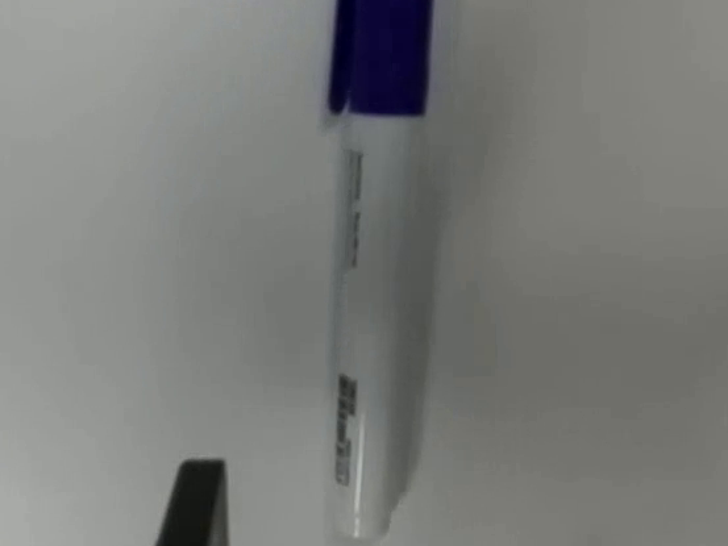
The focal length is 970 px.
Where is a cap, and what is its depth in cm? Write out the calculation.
Position in the image: (366, 69)
Edge pixels: (336, 8), (431, 14)
Size in the image = sqrt((431 - 336)^2 + (14 - 8)^2) = 95 px
Real size: about 1.9 cm
Distance from the camera = focal length * real size / size in the image = 970 * 1.9 / 95 = 19.4 cm
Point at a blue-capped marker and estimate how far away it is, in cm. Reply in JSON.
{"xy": [378, 134], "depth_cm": 19.1}
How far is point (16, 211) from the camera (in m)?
0.213
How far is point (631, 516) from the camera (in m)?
0.232
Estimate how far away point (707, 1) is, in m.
0.196
